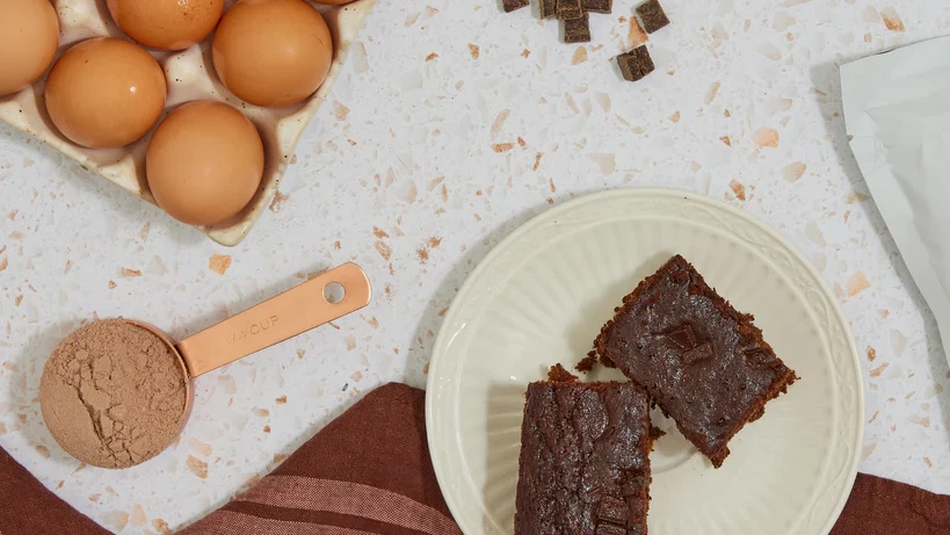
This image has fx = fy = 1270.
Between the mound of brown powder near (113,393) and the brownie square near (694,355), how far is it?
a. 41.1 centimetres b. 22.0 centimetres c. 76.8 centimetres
b
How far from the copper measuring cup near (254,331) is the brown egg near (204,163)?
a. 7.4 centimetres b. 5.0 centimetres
a
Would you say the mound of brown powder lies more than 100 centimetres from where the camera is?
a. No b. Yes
a
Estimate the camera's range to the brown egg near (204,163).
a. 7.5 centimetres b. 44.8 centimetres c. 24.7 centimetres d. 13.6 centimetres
b
